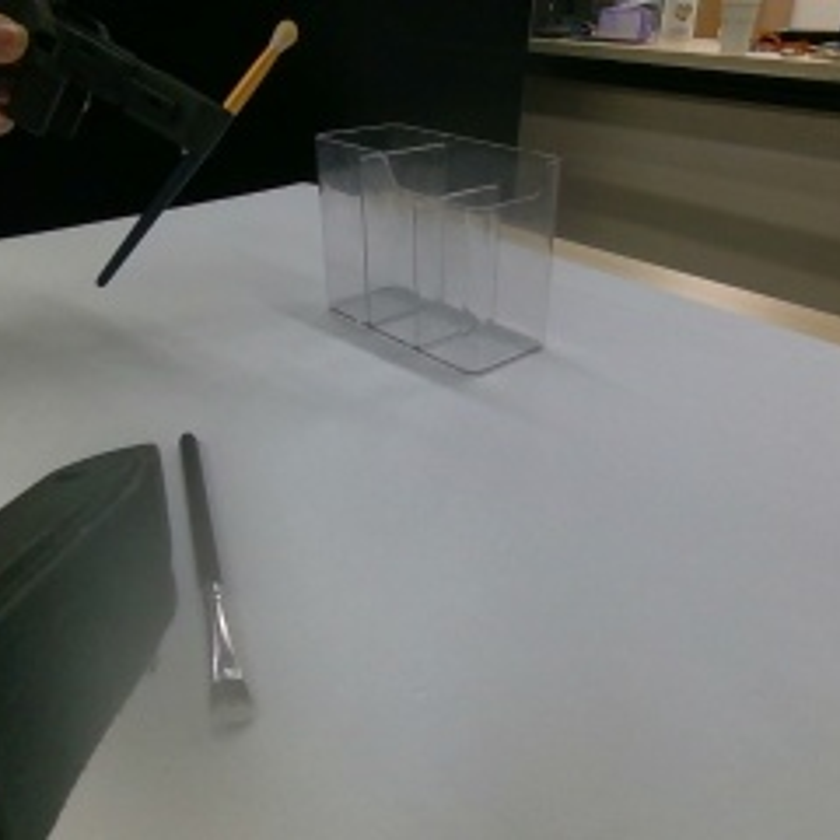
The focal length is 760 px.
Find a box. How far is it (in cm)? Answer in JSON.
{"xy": [435, 201], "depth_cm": 36.0}
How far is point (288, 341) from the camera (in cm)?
41.8
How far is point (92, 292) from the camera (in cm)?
47.3
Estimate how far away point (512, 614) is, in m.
0.240
